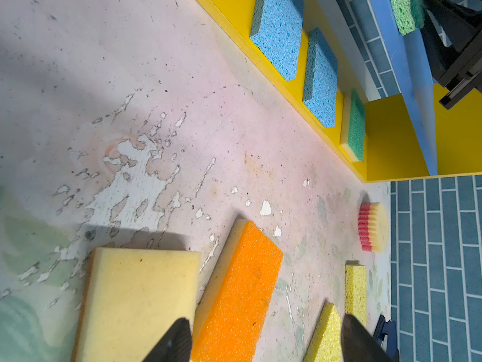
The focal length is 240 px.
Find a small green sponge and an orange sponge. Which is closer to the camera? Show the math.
Small green sponge: at (354, 107), depth ≈ 46.7 cm
Orange sponge: at (233, 307), depth ≈ 21.4 cm
Compare the depths: 21.4 < 46.7
Closer to the camera: orange sponge
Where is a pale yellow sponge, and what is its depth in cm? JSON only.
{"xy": [322, 358], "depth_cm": 34.7}
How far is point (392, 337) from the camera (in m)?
0.57
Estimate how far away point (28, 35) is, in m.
0.14
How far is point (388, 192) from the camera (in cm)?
77.5
